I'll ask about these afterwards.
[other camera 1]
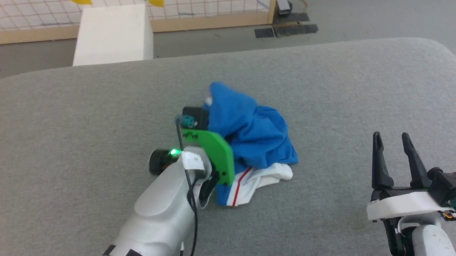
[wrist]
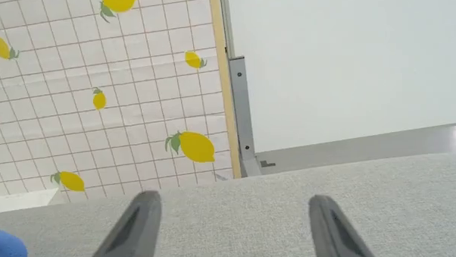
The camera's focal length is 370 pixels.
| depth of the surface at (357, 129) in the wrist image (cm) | 116 |
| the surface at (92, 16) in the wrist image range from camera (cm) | 82 |
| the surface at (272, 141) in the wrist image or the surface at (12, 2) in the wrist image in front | surface at (12, 2) in the wrist image |
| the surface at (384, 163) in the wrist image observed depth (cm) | 42 |
